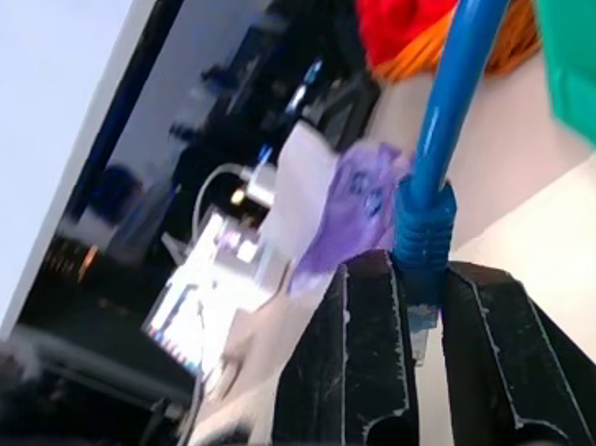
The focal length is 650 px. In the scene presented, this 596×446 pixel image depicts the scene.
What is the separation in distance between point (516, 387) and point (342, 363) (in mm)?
19

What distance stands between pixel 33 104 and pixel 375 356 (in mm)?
1043

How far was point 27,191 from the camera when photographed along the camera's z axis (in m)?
1.10

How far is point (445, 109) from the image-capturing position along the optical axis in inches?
3.12

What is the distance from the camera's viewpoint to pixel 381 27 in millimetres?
449

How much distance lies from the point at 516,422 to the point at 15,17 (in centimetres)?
102.6

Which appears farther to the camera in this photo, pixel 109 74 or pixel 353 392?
pixel 109 74

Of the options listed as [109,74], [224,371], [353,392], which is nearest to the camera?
[353,392]

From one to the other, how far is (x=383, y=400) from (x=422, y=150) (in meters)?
0.04

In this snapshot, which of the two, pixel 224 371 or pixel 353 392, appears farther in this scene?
pixel 224 371

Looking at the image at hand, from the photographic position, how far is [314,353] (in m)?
0.07

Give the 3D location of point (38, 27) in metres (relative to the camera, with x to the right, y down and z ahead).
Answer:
(-0.353, -0.269, 0.957)

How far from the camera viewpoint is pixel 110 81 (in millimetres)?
982

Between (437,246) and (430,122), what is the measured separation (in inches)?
0.80

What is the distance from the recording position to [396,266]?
3.77 inches

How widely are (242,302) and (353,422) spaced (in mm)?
645

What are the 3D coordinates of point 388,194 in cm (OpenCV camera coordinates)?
(6.5, -2.0, 46.0)

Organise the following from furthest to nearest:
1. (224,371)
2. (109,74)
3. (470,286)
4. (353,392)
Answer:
(109,74) > (224,371) > (470,286) > (353,392)

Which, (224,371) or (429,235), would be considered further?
(224,371)

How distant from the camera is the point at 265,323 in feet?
2.10

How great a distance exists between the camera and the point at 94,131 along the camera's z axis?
1030mm

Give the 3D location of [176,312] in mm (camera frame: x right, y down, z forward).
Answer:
(-188, 141, 1043)

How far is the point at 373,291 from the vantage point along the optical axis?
0.08 meters
